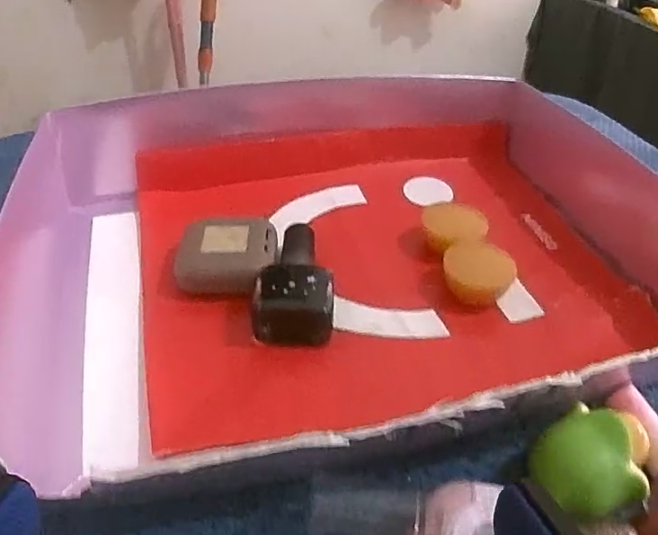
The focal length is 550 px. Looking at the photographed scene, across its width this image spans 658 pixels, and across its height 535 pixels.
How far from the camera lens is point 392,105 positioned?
1.162ft

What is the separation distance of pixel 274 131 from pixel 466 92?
0.445ft

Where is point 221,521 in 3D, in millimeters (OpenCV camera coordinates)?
(-35, 85, 169)

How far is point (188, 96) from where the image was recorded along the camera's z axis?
1.024 ft

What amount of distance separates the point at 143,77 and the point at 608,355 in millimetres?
1339

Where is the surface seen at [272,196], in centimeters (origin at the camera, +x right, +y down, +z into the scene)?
(-3.4, -4.4, 33.7)

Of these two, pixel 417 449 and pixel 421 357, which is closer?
pixel 417 449

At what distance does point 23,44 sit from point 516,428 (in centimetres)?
139.4

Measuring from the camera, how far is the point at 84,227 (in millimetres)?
309

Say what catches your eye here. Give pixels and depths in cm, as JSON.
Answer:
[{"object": "green toy", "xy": [587, 465], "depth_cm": 16.5}, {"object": "black bottle", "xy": [293, 294], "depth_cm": 23.5}, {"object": "grey case", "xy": [225, 255], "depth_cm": 26.2}, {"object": "pink tray", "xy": [16, 254], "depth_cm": 20.3}]

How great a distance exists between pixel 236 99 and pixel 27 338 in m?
0.191

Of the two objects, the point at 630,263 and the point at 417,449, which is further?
the point at 630,263

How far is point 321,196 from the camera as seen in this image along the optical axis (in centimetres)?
34.2

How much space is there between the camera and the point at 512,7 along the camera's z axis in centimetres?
147.7

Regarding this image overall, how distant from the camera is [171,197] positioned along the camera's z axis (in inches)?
13.01

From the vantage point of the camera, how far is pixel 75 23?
116.7 cm

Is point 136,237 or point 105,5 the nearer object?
point 136,237

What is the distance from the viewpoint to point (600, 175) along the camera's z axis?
0.304 metres
